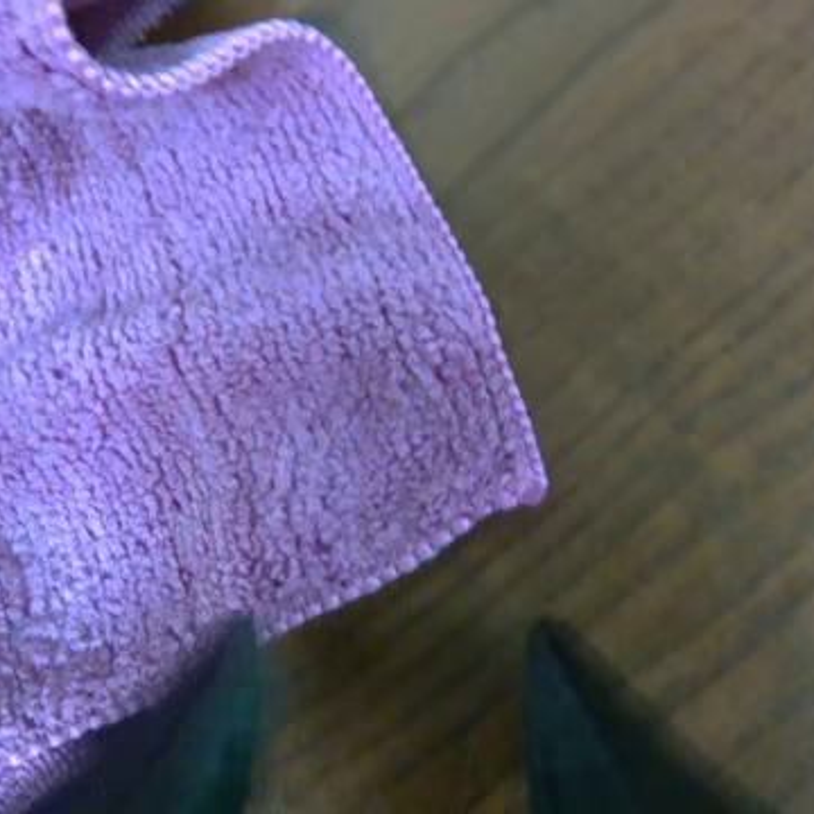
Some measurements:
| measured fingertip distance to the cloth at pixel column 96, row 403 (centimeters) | 6.0 |
